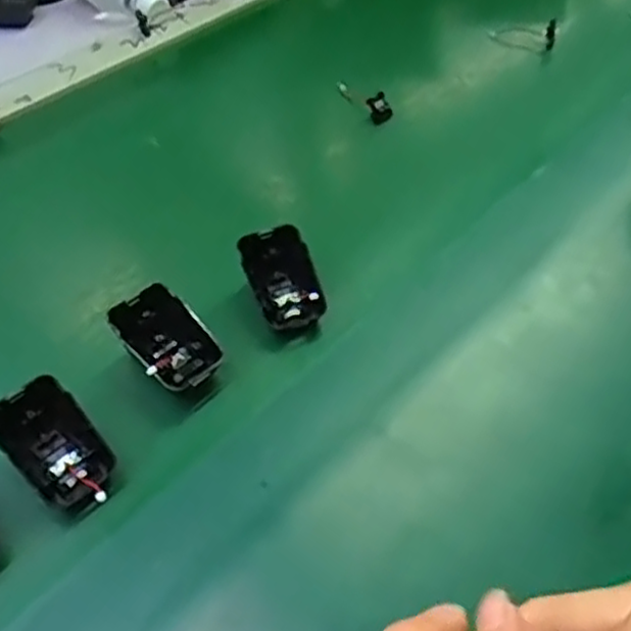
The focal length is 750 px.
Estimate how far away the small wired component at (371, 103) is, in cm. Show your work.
Edge pixels: (338, 81), (385, 122)
Physical size ≈ 5.5 cm
Apparent size = √((385 − 338)² + (122 − 81)²) = 62 px
Depth = focal length × physical size / apparent size = 750 × 5.5 / 62 = 66.5 cm
